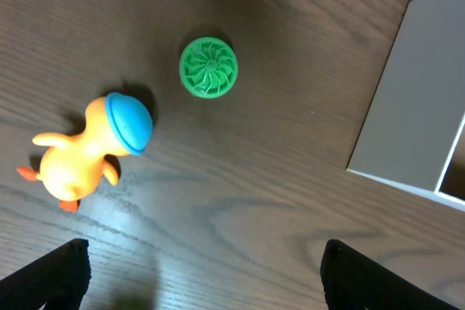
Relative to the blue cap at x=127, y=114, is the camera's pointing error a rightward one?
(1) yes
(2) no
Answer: 1
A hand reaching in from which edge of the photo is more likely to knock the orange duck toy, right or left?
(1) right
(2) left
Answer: 2
